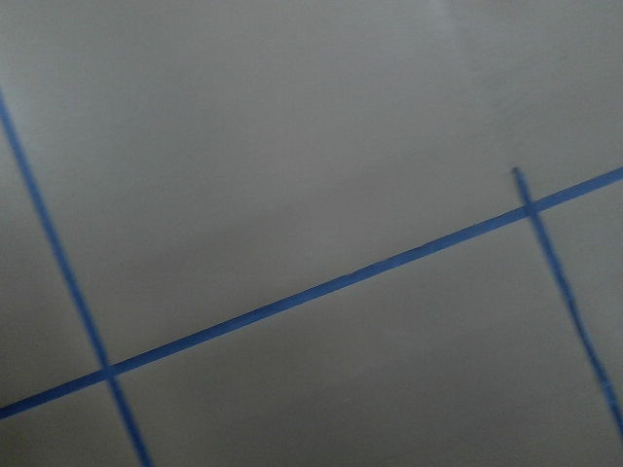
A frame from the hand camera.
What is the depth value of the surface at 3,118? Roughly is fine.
411 mm.
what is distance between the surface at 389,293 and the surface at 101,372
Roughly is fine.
267 mm.
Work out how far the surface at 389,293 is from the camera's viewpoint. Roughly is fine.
395 mm.
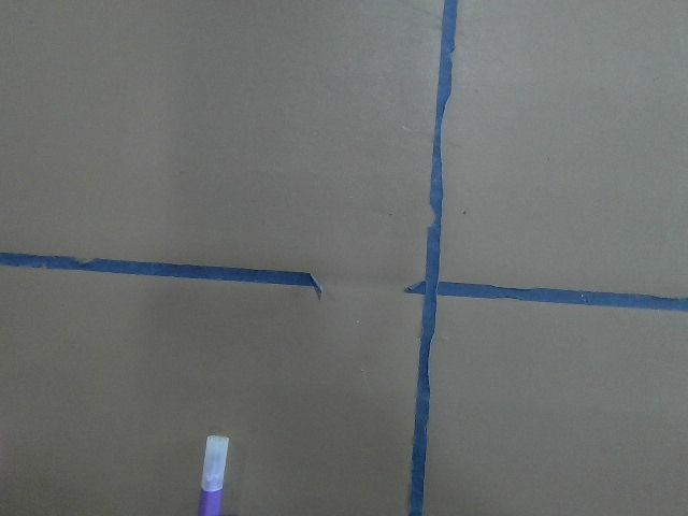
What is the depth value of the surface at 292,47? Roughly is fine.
382 mm.
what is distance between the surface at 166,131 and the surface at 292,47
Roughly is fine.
117 mm.
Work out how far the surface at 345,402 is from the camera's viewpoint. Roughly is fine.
371 mm.
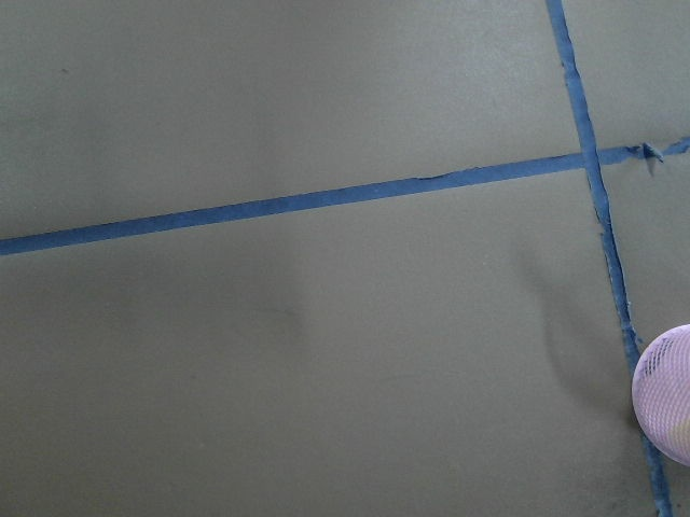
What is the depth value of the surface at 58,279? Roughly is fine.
312 mm.
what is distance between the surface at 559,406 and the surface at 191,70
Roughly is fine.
311 mm.
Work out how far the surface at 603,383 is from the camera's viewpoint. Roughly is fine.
297 mm.
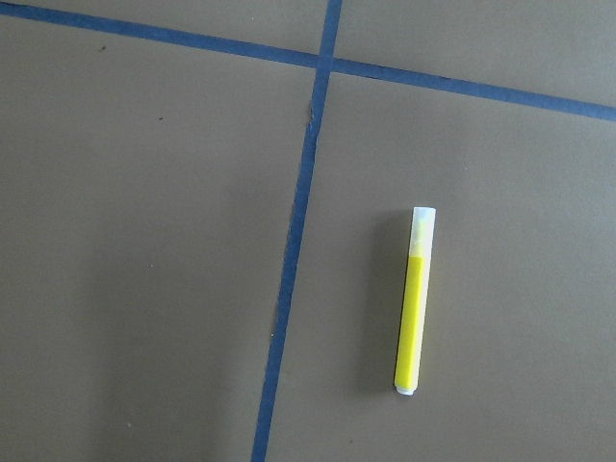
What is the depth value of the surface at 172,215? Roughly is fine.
322 mm.
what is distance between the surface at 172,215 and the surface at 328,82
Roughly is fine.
149 mm.
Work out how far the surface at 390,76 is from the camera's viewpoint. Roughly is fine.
328 mm.
